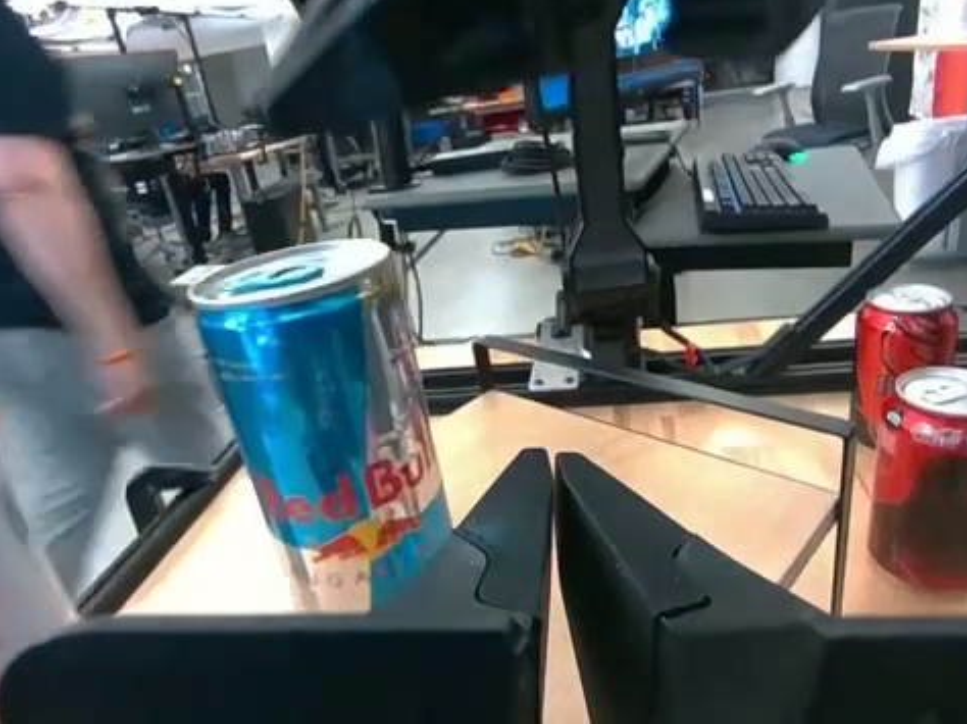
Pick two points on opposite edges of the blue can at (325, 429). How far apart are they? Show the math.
Actual size ≈ 5.1 cm
Edges: (238, 451), (427, 404)
Size in the image = √((427 - 238)² + (451 - 404)²) = 195 px
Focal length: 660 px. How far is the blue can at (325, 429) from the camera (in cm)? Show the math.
Distance = focal length · actual size / size in the image = 660 · 5.1 / 195 = 17.3 cm
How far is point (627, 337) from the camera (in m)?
0.643
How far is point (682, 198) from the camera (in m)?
1.081
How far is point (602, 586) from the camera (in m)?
0.074
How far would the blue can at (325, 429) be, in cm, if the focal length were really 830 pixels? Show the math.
Distance = focal length · actual size / size in the image = 830 · 5.1 / 195 = 21.7 cm
